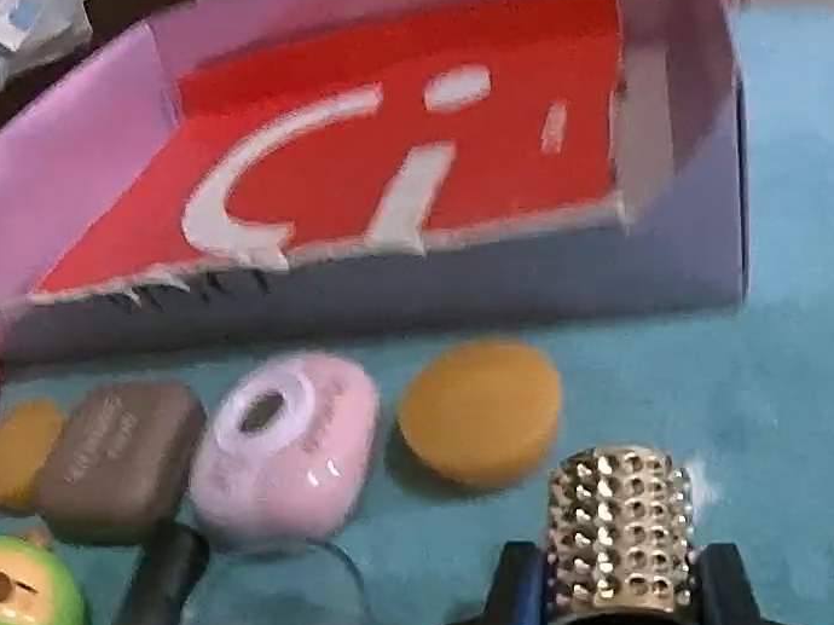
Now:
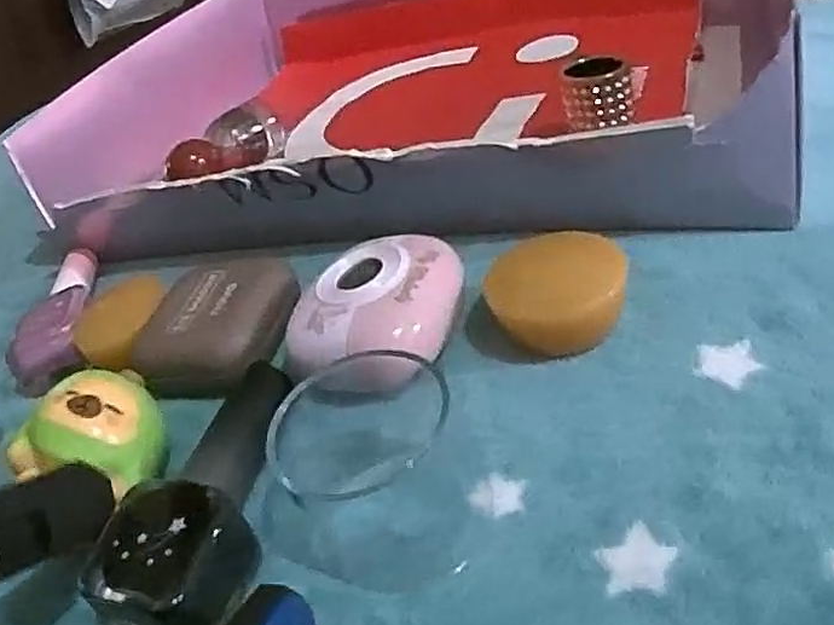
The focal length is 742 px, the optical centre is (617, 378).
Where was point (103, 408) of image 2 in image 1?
[14, 587]
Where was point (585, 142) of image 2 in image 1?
[503, 241]
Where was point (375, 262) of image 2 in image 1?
[277, 398]
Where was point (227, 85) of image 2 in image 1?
[125, 145]
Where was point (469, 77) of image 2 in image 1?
[375, 125]
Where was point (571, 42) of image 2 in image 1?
[483, 80]
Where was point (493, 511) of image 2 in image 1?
out of view
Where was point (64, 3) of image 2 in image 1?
out of view
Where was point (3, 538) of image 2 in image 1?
moved
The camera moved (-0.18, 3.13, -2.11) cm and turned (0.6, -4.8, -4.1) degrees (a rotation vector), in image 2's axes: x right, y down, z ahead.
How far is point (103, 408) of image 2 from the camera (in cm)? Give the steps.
Same point in image 1: (14, 587)
Lens distortion: too large to triangulate
Depth by eye: about 15.2 cm
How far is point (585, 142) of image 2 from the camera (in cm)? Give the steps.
Same point in image 1: (503, 241)
Lens distortion: too large to triangulate
Depth by eye: about 19.3 cm
